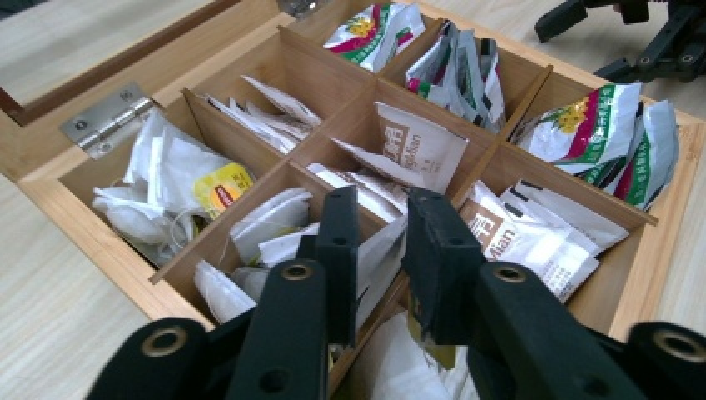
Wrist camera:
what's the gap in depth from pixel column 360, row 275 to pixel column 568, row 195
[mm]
64
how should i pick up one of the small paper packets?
pinch it gently by an edge and lift it straight up so it doesn't tear or snag.
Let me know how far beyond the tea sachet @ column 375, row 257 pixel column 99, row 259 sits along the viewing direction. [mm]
30
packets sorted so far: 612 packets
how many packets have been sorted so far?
612 packets
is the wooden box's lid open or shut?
it's open
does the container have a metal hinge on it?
yes, it does
